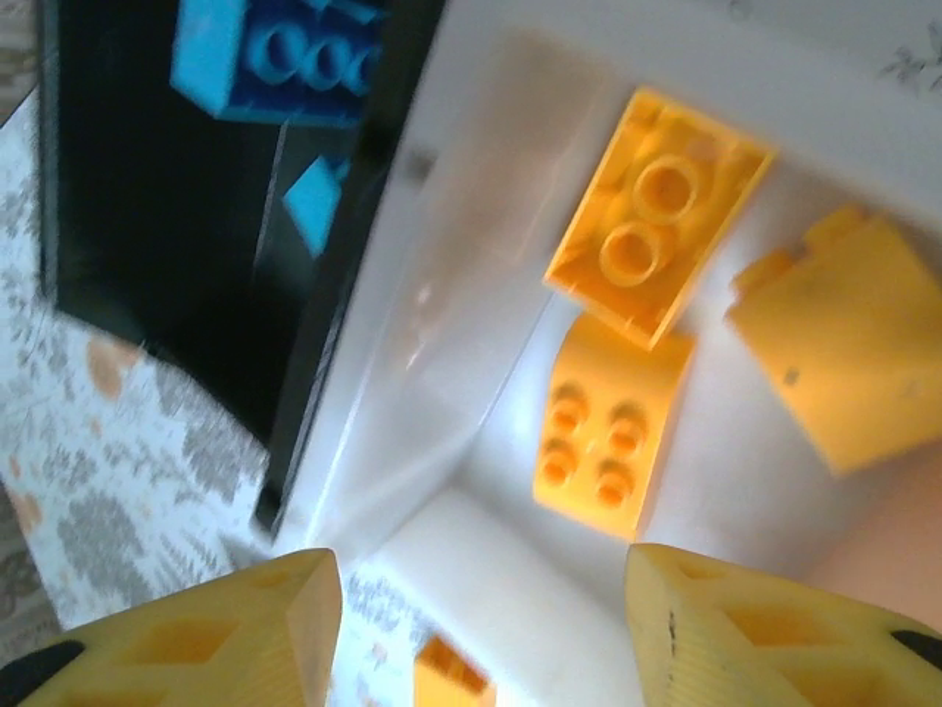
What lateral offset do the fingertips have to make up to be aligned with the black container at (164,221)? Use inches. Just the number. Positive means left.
+4.2
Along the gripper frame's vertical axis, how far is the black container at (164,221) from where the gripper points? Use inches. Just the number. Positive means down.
-1.2
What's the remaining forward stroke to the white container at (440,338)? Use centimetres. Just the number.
4.6
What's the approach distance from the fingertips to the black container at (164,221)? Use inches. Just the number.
4.9
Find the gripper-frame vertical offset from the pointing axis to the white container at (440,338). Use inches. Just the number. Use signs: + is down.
-0.8
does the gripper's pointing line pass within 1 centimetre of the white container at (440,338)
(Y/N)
N
